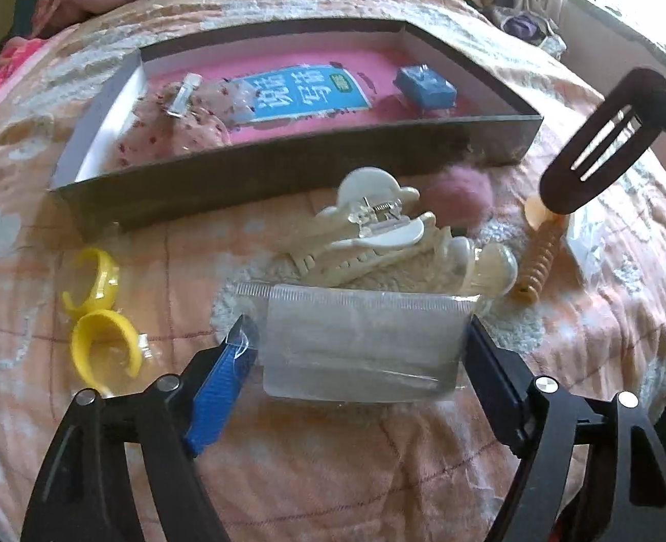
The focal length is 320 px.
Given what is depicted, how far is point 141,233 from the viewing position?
14.3cm

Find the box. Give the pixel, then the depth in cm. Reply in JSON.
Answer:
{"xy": [274, 175], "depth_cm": 14.4}

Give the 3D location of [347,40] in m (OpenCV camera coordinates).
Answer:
(0.011, -0.247, 0.274)

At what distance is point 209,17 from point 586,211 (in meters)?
0.563

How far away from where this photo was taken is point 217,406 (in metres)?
0.080

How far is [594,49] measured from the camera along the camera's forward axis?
882mm

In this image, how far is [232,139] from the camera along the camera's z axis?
7.06 inches

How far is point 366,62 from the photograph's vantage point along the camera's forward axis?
10.19 inches

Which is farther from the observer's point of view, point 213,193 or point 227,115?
point 227,115

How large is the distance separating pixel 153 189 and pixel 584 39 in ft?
6.435

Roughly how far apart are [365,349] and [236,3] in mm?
625

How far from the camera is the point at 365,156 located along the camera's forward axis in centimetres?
15.0

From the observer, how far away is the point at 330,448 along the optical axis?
10.7 centimetres

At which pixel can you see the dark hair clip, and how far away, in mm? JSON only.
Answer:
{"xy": [597, 152], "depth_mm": 111}

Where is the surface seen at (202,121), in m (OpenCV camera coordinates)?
(-0.080, -0.087, 0.161)

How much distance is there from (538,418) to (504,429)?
11 millimetres

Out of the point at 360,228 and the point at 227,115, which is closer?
the point at 360,228

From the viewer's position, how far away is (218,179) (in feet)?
0.442

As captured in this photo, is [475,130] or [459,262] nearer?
[459,262]
